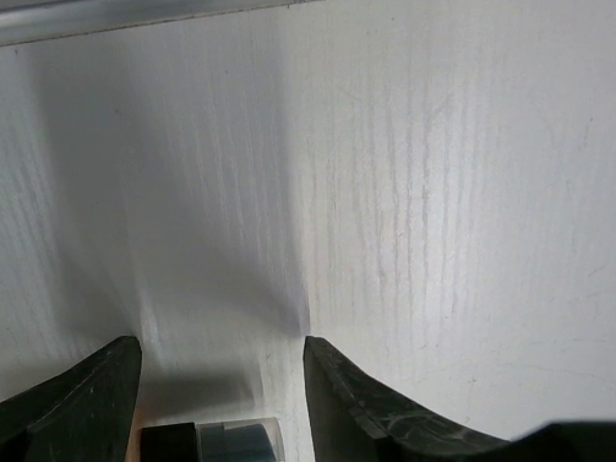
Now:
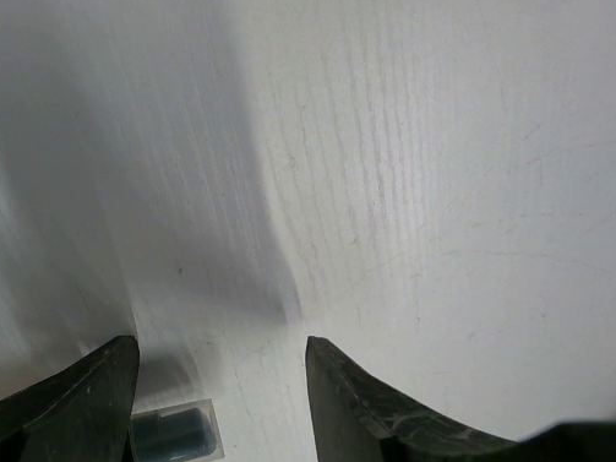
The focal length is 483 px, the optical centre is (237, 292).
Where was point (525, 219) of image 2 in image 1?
[578, 342]
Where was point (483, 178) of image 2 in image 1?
[545, 304]
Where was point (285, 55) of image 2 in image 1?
[393, 192]
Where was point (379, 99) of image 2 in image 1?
[465, 233]
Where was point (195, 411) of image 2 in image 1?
moved
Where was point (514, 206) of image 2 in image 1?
[570, 330]
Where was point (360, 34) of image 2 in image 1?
[459, 181]
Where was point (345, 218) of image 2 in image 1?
[419, 327]
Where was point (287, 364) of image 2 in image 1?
hidden
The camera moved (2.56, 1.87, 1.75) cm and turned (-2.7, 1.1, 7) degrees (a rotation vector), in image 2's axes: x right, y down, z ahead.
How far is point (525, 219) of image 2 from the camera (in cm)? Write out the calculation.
Same point in image 1: (578, 342)
Lens distortion: small
Corrected for the turn = (578, 342) rotated by (2.7, -1.1, -7) degrees = (566, 278)
Parallax in y = 278 - 219 = 59 px
Pixels from centre = 278 - 292 = -14 px
Depth = (focal length * move down - pixels from centre * move ahead) / parallax = (483 * 1.87 - (-14) * 1.75) / 59 = (903.21 - (-24.5)) / 59 = 927.71 / 59 = 15.7 cm
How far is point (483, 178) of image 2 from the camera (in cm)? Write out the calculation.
Same point in image 1: (545, 304)
Lens distortion: small
Corrected for the turn = (545, 304) rotated by (2.7, -1.1, -7) degrees = (530, 245)
Parallax in y = 245 - 178 = 67 px
Pixels from centre = 245 - 292 = -47 px
Depth = (focal length * move down - pixels from centre * move ahead) / parallax = (483 * 1.87 - (-47) * 1.75) / 67 = (903.21 - (-82.25)) / 67 = 985.46 / 67 = 14.7 cm
